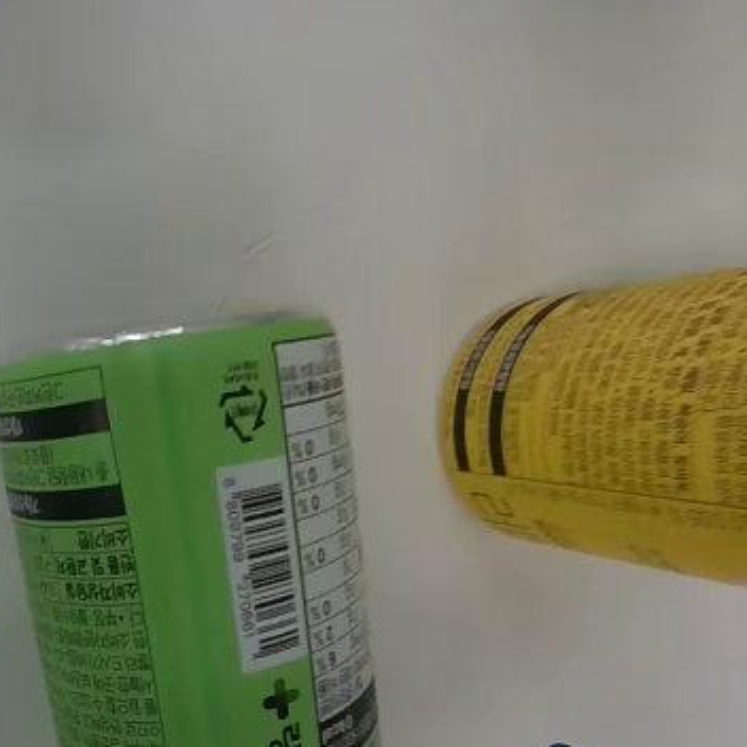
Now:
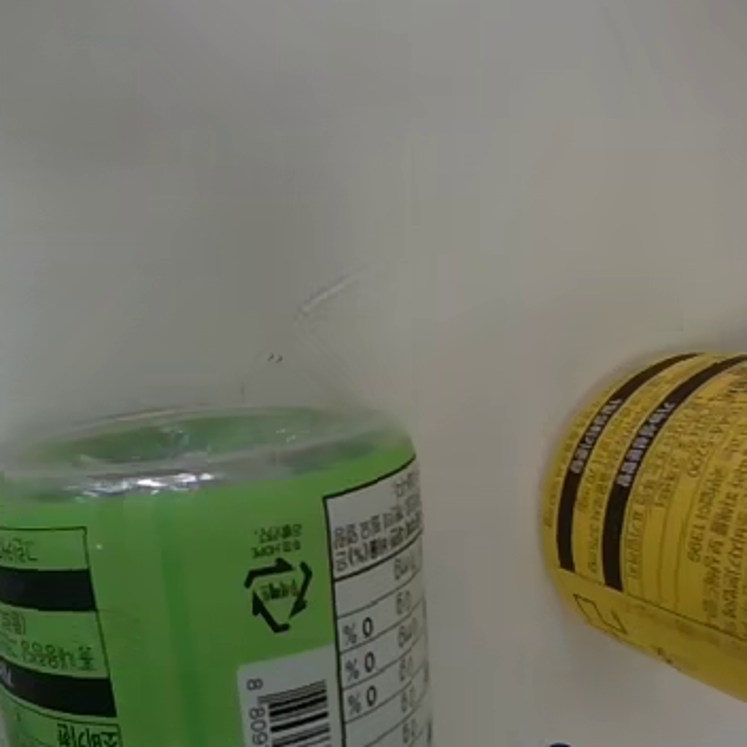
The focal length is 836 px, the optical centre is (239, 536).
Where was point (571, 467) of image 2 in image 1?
[461, 387]
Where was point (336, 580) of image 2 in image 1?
[284, 406]
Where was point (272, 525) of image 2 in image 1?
[237, 360]
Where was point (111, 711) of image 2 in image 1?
[122, 511]
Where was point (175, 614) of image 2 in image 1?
[169, 427]
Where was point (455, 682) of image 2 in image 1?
[381, 576]
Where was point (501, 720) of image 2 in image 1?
[422, 611]
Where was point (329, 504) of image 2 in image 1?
[277, 348]
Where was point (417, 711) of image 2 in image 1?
[350, 528]
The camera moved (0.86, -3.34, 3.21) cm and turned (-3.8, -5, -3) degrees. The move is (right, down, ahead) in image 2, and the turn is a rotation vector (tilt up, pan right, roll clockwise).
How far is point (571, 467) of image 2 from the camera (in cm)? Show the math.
Same point in image 1: (461, 387)
Lens distortion: small
Without the rotation = (461, 387) rotated by (3.8, 5, 3) degrees = (554, 338)
Disparity in y = 338 - 467 = -129 px
Pixels from centre = 338 - 536 = -198 px
Depth = (focal length × move down - pixels from centre × move ahead) / disparity = (836 × (-3.34) - (-198) × 3.21) / (-129) = (-2792.24 - (-635.58)) / (-129) = -2156.66 / (-129) = 16.7 cm
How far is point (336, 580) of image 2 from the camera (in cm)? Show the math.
Same point in image 1: (284, 406)
Lens distortion: small
Without the rotation = (284, 406) rotated by (3.8, 5, 3) degrees = (367, 352)
Disparity in y = 352 - 580 = -228 px
Pixels from centre = 352 - 536 = -184 px
Depth = (focal length × move down - pixels from centre × move ahead) / disparity = (836 × (-3.34) - (-184) × 3.21) / (-228) = (-2792.24 - (-590.64)) / (-228) = -2201.6 / (-228) = 9.7 cm
